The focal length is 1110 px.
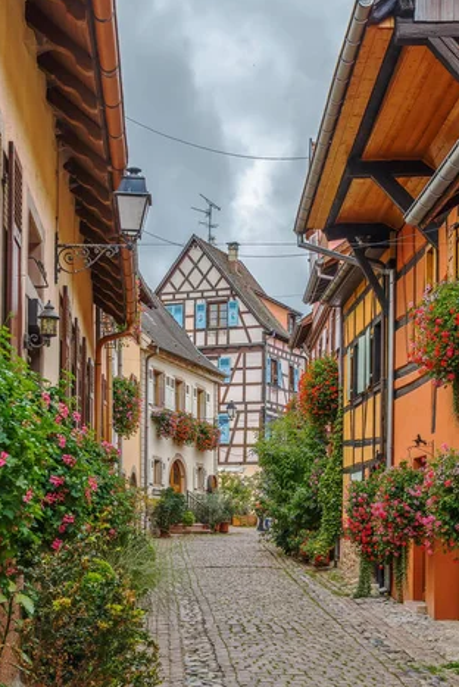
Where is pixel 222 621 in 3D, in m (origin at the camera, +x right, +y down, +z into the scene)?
(-0.07, 2.94, 11.84)

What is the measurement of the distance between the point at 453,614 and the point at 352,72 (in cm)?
582

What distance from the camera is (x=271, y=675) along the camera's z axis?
27.3 feet

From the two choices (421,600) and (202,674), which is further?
(421,600)

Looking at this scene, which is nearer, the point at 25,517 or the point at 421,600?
the point at 25,517

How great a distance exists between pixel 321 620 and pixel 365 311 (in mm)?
6526

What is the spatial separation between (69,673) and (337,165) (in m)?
7.31

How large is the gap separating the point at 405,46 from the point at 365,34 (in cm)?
43

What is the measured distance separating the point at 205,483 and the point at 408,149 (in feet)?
98.0

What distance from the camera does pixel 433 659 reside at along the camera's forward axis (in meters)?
9.29

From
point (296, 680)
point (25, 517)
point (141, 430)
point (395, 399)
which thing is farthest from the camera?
point (141, 430)

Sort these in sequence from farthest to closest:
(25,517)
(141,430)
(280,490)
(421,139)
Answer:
1. (141,430)
2. (280,490)
3. (421,139)
4. (25,517)

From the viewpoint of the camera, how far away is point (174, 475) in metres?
38.0

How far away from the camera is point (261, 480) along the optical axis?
23526 mm

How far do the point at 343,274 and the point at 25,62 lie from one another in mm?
10867

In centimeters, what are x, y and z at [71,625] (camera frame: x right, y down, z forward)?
(-78, 139, 550)

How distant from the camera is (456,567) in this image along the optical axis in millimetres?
11829

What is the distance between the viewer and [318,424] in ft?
71.5

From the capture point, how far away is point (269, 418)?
45.0 m

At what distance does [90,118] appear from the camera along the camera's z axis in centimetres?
838

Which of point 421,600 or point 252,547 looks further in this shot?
point 252,547

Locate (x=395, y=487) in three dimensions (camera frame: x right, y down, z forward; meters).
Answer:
(1.79, 1.56, 12.09)

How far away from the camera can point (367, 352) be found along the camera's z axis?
55.5 ft
